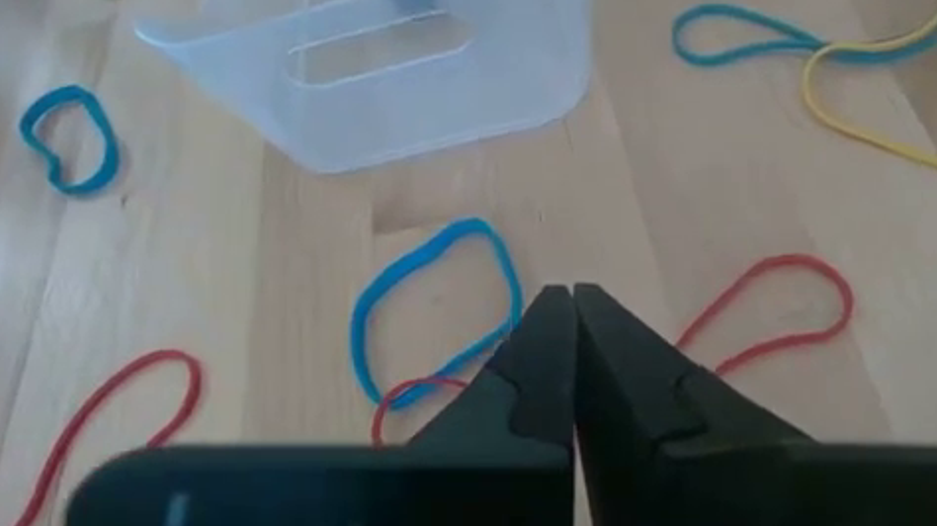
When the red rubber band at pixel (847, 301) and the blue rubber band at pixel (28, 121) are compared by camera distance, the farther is the blue rubber band.
